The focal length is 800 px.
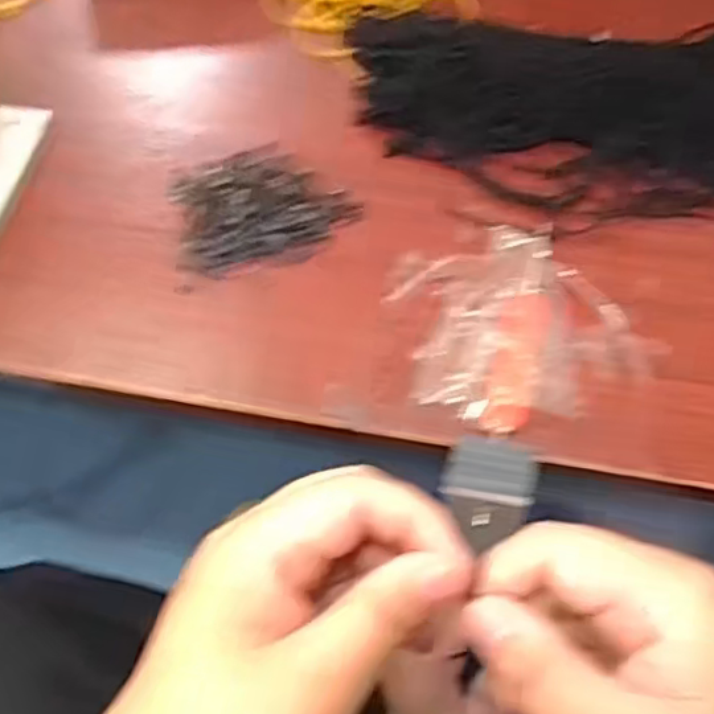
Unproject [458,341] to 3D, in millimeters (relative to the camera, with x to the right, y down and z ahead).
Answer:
(45, -7, 351)

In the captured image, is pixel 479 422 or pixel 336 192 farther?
pixel 336 192

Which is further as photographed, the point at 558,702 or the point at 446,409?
the point at 446,409

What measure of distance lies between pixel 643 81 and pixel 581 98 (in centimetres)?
3.0

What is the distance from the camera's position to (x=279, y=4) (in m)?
0.471

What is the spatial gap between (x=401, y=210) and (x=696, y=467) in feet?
0.584

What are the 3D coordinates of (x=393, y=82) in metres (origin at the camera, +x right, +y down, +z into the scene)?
(0.019, -0.140, 0.409)

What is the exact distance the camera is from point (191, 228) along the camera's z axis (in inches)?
15.21

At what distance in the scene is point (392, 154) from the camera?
408 mm

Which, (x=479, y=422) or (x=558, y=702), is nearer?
(x=558, y=702)

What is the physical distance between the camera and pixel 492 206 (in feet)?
1.268

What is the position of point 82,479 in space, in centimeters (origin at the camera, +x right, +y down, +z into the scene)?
(-41.8, 18.7, 123.0)

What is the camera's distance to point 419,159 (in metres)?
0.404

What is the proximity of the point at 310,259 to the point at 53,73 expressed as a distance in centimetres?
21.8

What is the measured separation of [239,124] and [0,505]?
0.977 metres

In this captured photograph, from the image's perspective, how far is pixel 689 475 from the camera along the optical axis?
0.313 metres

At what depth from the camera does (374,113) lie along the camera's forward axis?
0.415 metres

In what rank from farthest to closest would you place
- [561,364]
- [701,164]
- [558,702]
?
[701,164] → [561,364] → [558,702]

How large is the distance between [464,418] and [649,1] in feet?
0.976

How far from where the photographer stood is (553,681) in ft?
0.672

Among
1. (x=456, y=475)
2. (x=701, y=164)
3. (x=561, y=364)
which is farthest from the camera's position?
(x=701, y=164)

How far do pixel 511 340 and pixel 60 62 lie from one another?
0.321 m

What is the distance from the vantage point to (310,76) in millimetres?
441
